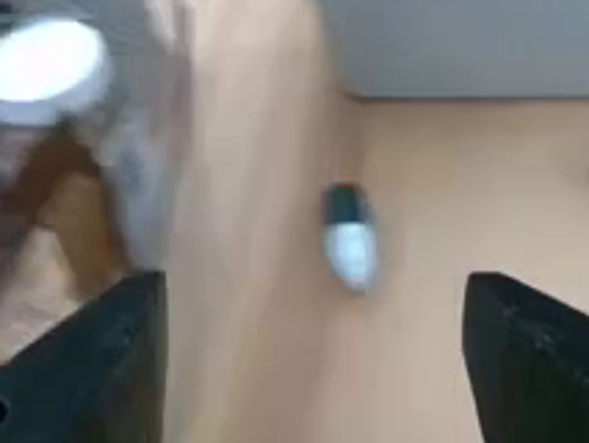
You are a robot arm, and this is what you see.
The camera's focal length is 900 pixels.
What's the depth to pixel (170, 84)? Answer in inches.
Approx. 17.8in.
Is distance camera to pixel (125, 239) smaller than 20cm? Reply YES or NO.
NO.
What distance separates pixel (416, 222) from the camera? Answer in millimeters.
Approx. 379mm.
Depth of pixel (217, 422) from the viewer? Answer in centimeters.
Approx. 32.8cm.
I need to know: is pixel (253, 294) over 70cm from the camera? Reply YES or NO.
NO.
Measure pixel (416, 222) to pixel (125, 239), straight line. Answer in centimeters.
Approx. 13.7cm.
